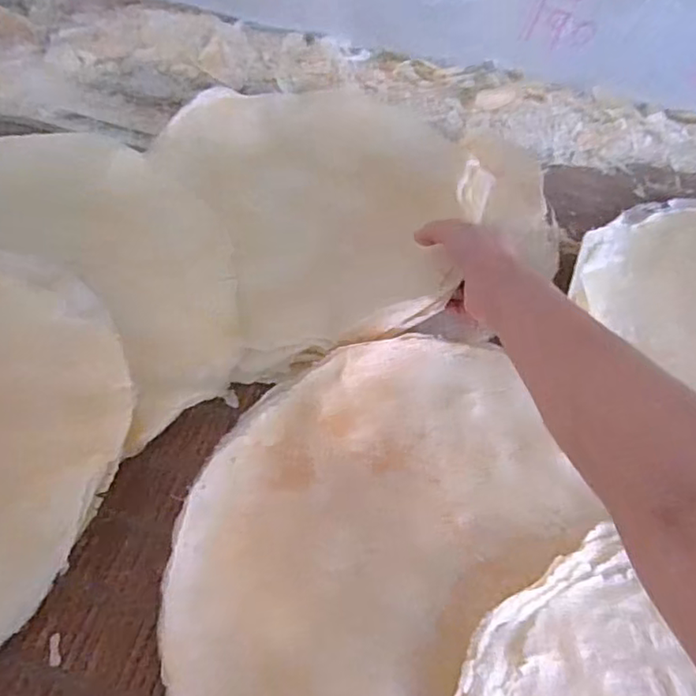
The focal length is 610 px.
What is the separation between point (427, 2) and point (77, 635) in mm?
690

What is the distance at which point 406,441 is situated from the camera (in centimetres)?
45.9

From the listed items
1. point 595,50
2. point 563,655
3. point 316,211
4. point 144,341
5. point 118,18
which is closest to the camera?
point 563,655

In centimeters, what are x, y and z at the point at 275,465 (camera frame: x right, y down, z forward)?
(-5.3, 8.6, 44.3)

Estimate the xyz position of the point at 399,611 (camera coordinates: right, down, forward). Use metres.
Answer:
(0.034, 0.171, 0.395)

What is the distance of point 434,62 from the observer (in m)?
0.71

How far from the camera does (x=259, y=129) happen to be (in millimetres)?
633

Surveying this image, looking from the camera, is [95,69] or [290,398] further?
[95,69]

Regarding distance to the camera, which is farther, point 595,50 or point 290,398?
point 595,50

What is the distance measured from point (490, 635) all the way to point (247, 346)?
280 millimetres

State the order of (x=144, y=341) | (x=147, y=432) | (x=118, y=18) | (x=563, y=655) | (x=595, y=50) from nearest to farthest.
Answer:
(x=563, y=655) → (x=147, y=432) → (x=144, y=341) → (x=595, y=50) → (x=118, y=18)

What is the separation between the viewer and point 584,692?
0.37 meters

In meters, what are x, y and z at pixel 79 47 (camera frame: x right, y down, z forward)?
(-0.309, -0.345, 0.699)

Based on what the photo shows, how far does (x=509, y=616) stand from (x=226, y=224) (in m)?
0.40

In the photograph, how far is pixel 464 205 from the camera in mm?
528

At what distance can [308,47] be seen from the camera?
72.0 centimetres

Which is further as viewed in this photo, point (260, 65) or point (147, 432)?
point (260, 65)

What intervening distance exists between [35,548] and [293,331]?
244 millimetres

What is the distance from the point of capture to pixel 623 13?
61.6cm

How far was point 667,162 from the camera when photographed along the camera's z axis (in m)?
0.67

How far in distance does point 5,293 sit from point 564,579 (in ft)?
1.57

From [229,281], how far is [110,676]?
1.008 feet

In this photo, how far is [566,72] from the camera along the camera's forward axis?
681mm
